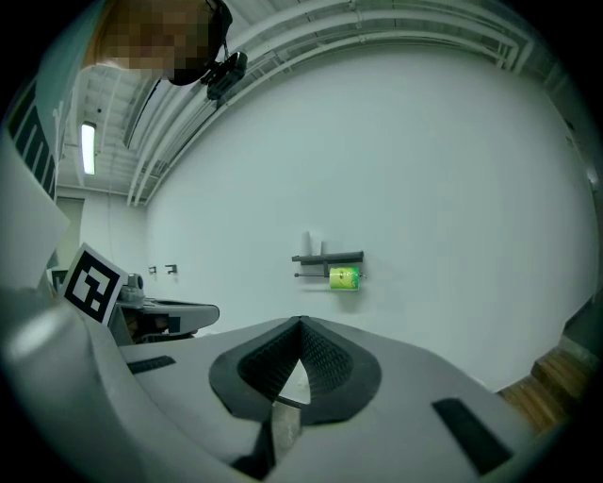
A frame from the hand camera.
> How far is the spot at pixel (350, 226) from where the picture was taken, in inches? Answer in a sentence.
From the lens, the spot at pixel (350, 226) is about 23.0 in away.
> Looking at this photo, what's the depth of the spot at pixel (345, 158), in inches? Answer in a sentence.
The camera is separated from the spot at pixel (345, 158) by 23.3 in.
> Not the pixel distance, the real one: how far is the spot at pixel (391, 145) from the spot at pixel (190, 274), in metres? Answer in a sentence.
A straight line from the spot at pixel (391, 145) to the spot at pixel (190, 274) would be 1.762 m long.
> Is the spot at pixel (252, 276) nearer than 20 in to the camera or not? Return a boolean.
False
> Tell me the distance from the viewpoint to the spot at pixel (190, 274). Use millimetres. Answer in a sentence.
Measured from the camera, the spot at pixel (190, 274) is 1145 mm away.
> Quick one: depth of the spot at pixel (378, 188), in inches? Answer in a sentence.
The z-distance from the camera to the spot at pixel (378, 188) is 20.9 in.
